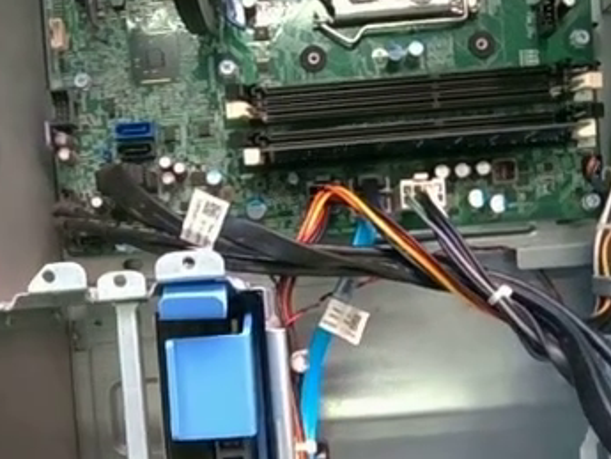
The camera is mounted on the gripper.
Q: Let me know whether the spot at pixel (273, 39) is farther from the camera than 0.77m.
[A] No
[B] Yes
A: A
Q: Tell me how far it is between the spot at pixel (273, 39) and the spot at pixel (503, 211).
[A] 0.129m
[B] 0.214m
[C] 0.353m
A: A
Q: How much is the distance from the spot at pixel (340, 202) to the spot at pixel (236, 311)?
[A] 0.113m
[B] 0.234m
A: A
